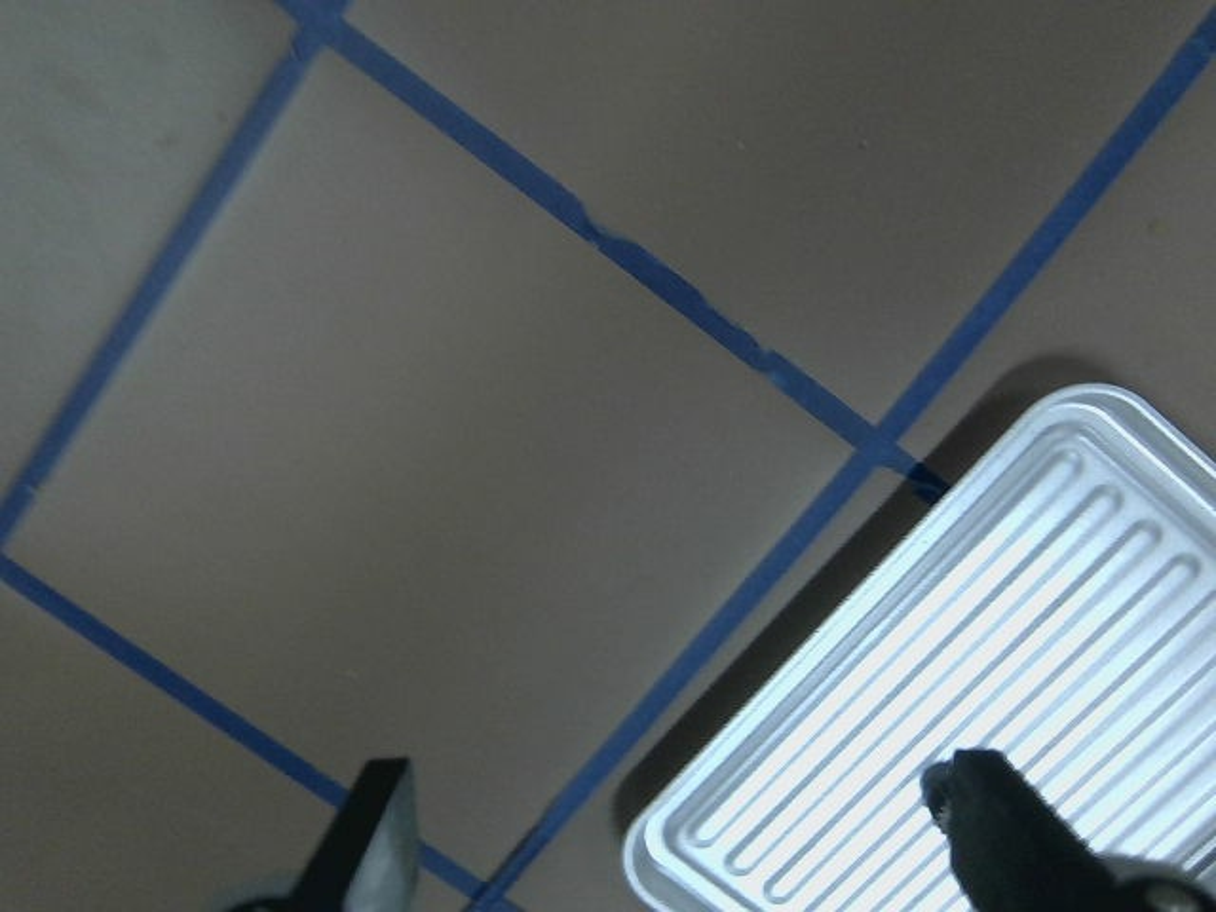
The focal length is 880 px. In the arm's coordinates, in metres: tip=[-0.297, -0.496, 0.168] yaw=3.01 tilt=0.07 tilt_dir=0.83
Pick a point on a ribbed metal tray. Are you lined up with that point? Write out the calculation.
Ribbed metal tray: at (1036, 626)
Going straight down, the gripper lands at: (662, 536)
Error right in the image ≈ 0.136 m
Error up in the image ≈ -0.034 m
Image right, in the arm's axes = (cos(yaw), sin(yaw)) = (cos(3.01), sin(3.01)) = (-0.991, 0.131)
Image up, in the arm's axes = (-sin(yaw), cos(yaw)) = (-0.131, -0.991)
Move = error right × image right + error up × image up = 0.136 × (-0.991, 0.131) + (-0.034) × (-0.131, -0.991) = (-0.130, 0.052) m
New position = tip + move = (-0.297, -0.496) + (-0.130, 0.052) = (-0.427, -0.444) m
Distance to move = √((-0.130)² + 0.052²) = 0.140 m
Lined up (within 0.02 m)? 0.140 ≥ 0.02, so no
